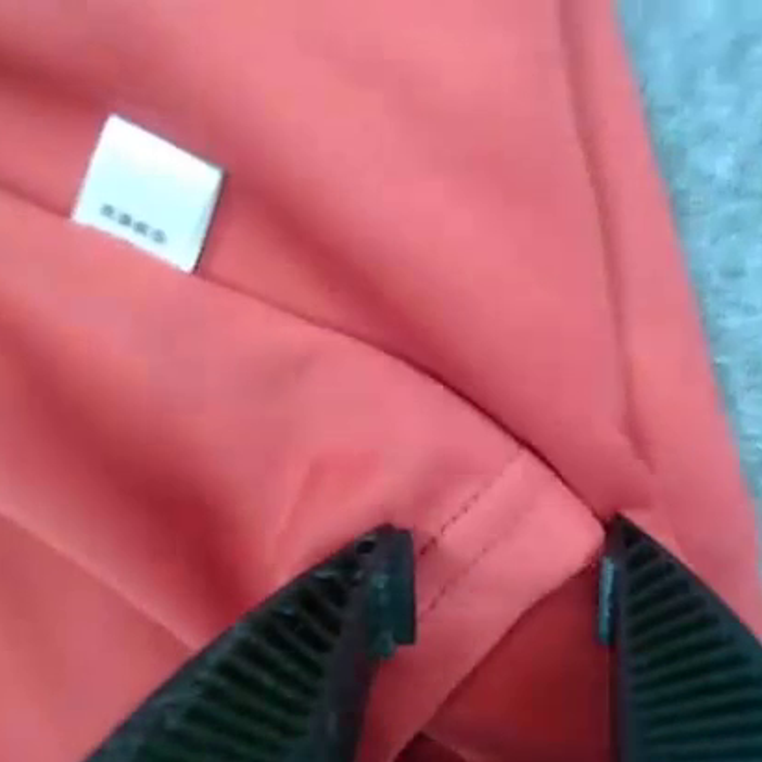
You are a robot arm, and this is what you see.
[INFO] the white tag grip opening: 19 mm.
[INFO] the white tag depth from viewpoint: 124 mm.
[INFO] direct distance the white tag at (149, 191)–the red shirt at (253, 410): 35 mm.
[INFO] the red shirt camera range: 132 mm.
